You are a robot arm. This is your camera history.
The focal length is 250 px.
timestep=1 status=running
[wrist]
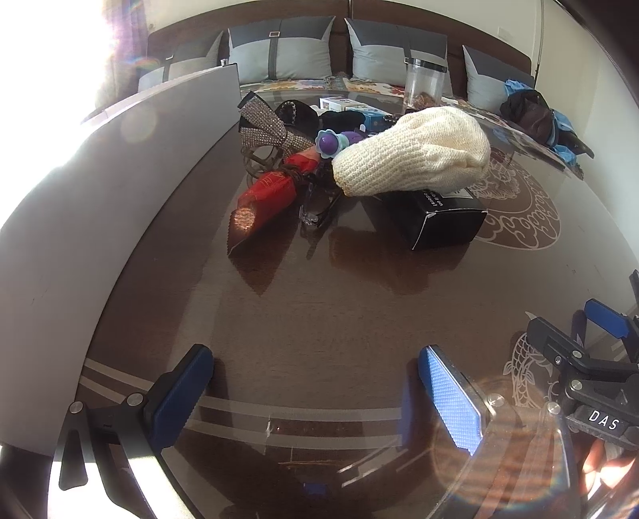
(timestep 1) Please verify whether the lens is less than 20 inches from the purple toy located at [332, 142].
yes
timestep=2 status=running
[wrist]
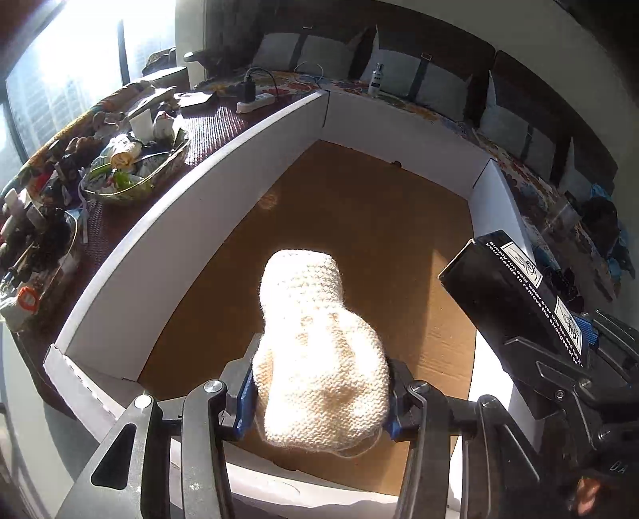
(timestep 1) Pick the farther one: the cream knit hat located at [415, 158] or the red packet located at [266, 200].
The red packet is the more distant one.
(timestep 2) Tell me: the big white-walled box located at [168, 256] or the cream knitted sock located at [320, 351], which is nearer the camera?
That's the cream knitted sock.
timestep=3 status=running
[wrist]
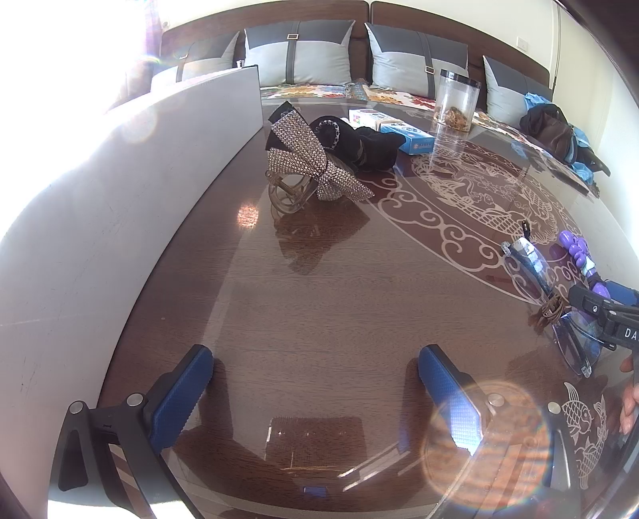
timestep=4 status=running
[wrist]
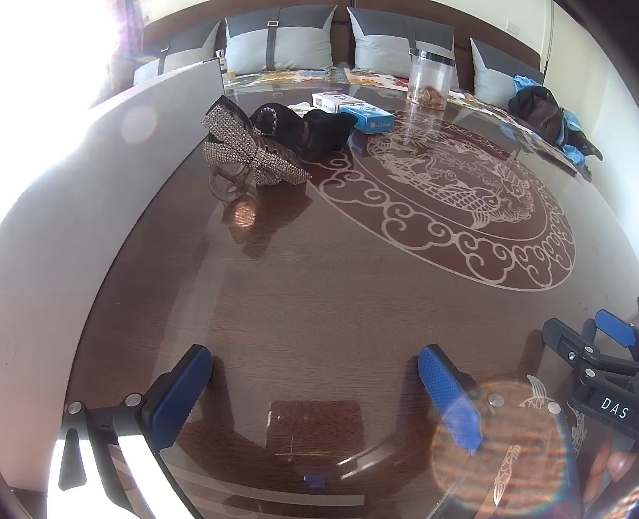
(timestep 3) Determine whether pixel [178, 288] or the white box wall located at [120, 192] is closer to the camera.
Pretty sure it's the white box wall located at [120, 192].
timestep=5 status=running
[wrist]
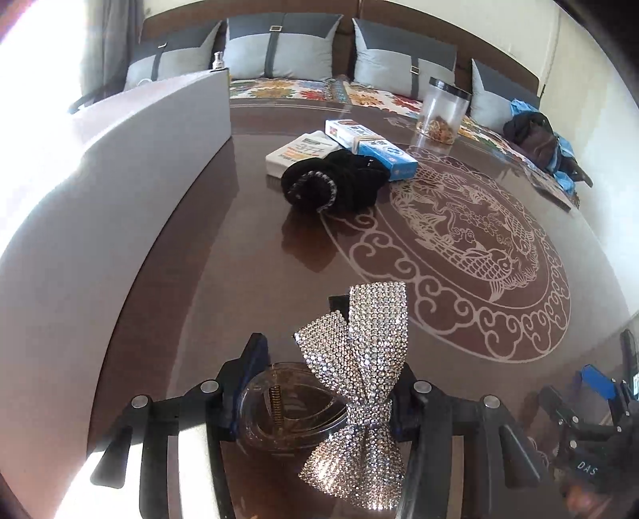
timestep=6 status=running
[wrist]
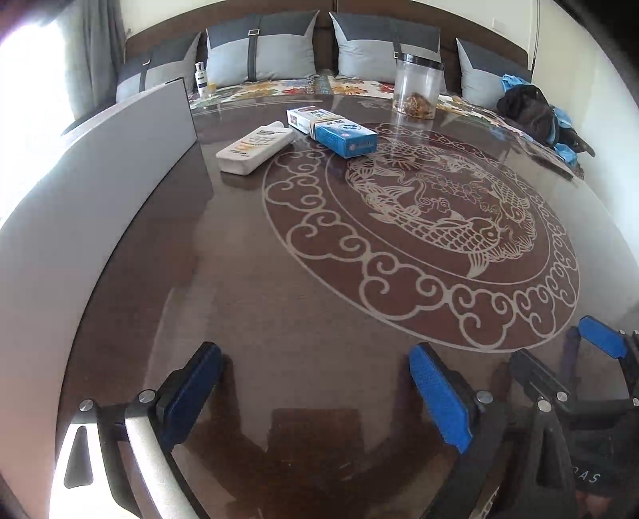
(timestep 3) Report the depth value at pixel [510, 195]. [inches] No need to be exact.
Estimated at 9 inches.
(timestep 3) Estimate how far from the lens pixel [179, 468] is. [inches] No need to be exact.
About 3 inches from the camera.
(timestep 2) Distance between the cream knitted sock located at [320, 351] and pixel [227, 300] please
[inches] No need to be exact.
Around 6 inches.
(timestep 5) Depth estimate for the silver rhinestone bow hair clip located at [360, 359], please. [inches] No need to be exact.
It's roughly 3 inches from the lens.
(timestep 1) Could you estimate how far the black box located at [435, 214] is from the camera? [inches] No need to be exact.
Close to 5 inches.
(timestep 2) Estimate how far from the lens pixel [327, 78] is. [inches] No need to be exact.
Roughly 37 inches.
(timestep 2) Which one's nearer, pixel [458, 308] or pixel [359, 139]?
The nearer one is pixel [458, 308].
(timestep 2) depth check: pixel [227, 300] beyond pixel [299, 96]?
no
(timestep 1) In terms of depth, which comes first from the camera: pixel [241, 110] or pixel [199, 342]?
Pixel [199, 342] is nearer.
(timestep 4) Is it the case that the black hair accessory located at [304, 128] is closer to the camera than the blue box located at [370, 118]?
yes
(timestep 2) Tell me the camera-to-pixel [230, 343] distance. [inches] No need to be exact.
Looks like 8 inches.
